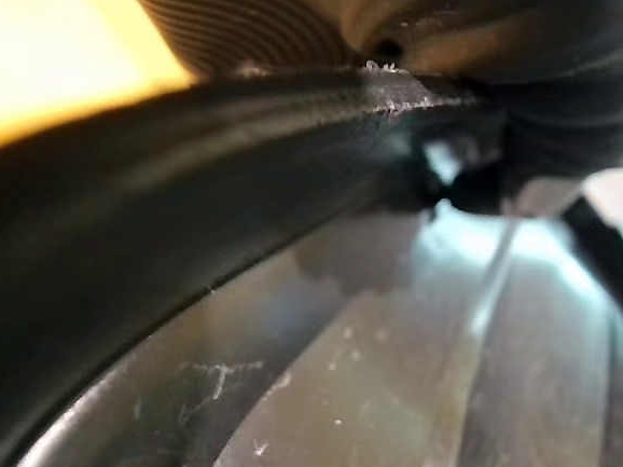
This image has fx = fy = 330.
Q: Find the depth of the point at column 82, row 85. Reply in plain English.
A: The distance between the lens and the point at column 82, row 85 is 15.1 centimetres.
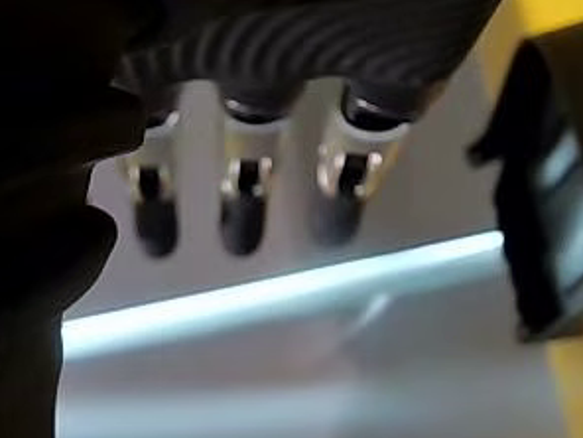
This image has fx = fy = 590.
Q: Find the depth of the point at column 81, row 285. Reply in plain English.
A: The distance between the lens and the point at column 81, row 285 is 6.5 centimetres.
